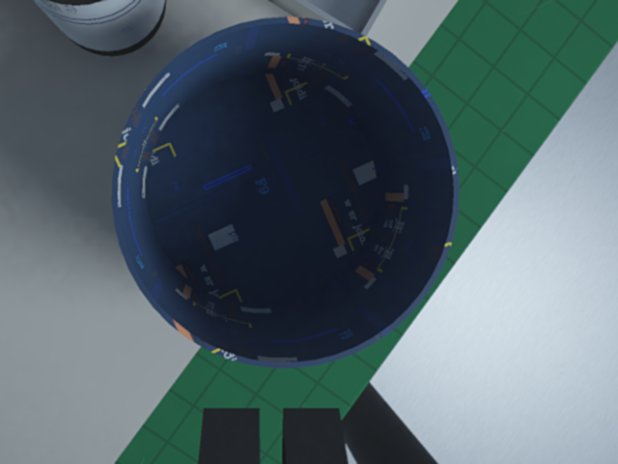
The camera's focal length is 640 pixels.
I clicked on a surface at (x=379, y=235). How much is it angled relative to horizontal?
Approximately 88°
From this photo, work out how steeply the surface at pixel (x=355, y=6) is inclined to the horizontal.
Approximately 0°
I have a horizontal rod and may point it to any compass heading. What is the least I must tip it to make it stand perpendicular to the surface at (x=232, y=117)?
Approximately 90°
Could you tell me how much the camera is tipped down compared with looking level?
Approximately 79°
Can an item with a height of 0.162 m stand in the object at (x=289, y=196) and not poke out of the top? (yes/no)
No
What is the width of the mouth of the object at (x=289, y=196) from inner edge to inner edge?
Approximately 0.133 m
